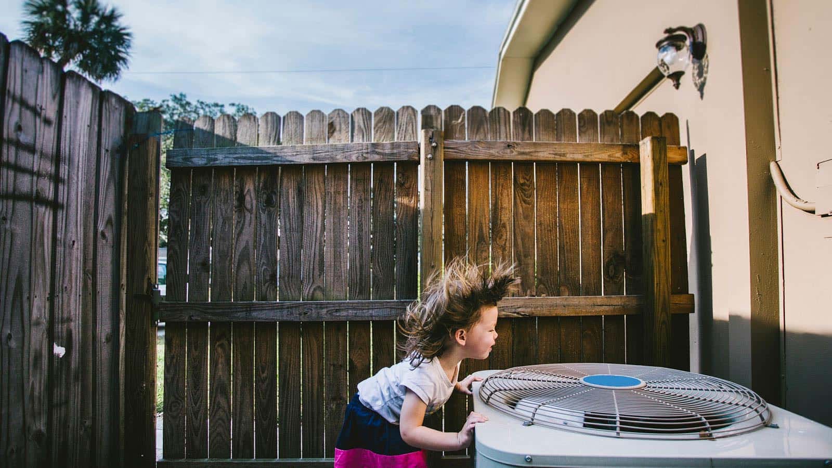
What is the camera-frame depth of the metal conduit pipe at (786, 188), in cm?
211.1
